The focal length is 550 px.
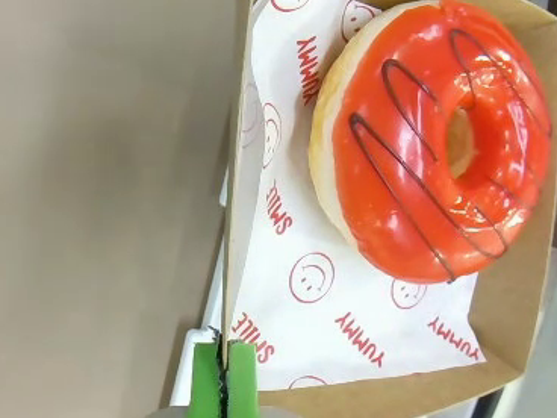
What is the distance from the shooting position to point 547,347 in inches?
97.81

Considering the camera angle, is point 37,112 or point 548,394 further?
point 548,394

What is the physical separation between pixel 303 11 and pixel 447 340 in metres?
0.139

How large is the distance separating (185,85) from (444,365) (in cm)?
27.8

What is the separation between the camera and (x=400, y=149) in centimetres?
14.5

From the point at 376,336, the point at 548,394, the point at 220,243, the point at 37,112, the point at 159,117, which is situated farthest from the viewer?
the point at 548,394

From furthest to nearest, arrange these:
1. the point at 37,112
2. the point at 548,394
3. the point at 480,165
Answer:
the point at 548,394 → the point at 37,112 → the point at 480,165

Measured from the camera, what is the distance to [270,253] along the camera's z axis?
0.562ft

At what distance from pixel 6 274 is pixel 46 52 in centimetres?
16.0

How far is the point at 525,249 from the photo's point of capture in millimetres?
211

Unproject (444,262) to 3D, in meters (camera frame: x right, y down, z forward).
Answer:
(0.050, 0.016, 0.159)

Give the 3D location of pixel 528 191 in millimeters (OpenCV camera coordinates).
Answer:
(81, -6, 164)

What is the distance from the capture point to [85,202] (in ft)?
1.231

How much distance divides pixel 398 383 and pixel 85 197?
0.868 feet

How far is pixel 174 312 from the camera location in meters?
0.427

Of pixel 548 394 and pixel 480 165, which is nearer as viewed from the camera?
pixel 480 165

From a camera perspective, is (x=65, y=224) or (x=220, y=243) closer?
(x=65, y=224)

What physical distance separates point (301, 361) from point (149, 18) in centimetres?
28.6

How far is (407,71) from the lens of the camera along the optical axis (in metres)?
0.143

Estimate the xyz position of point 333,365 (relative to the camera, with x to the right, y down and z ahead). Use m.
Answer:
(0.021, 0.056, 0.192)

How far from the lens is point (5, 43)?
0.326 meters

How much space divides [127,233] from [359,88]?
29.1 centimetres

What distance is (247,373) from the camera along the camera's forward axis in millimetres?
125
